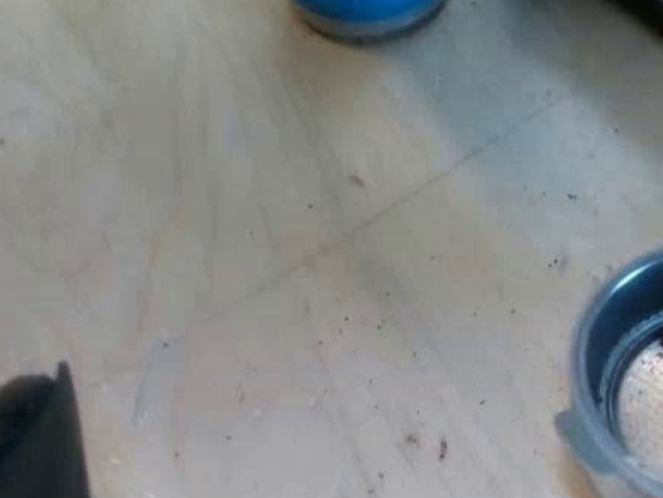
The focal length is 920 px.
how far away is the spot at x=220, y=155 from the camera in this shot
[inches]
9.9 in from the camera.
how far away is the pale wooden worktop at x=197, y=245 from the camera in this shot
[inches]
9.3 in from the camera.
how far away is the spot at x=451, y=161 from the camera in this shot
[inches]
9.5 in from the camera.
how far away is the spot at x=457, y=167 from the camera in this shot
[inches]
9.5 in from the camera.
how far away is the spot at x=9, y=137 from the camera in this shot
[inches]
10.4 in from the camera.
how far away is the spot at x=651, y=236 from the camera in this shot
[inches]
8.8 in from the camera.
